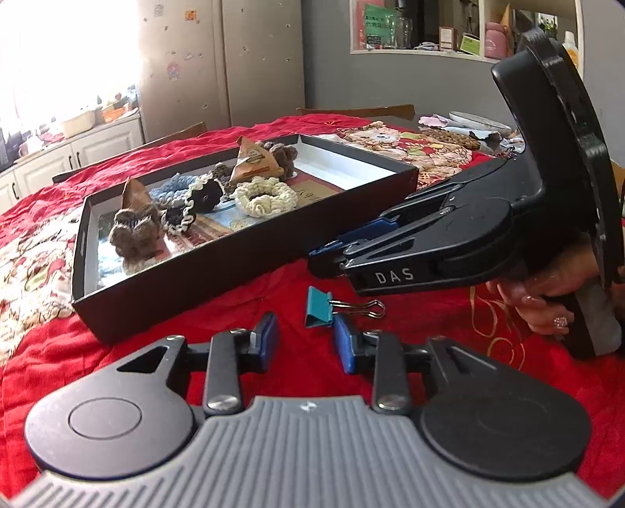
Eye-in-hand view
Judging from the image, how far is the plate @ [481, 120] from the point at [404, 142]? Tell me briefly.
It's about 490 mm.
How far into the scene is the black box @ [242, 270], counting from the camera? Tell me briefly.
About 197 mm from the camera.
Find the distance between the plate @ [481, 120] and the camera. Tell me briefly.
That's 758 mm.
Determine the distance from the red cloth @ [273, 297] to the black box @ [242, 270]. Tell me briefly.
Close to 28 mm.
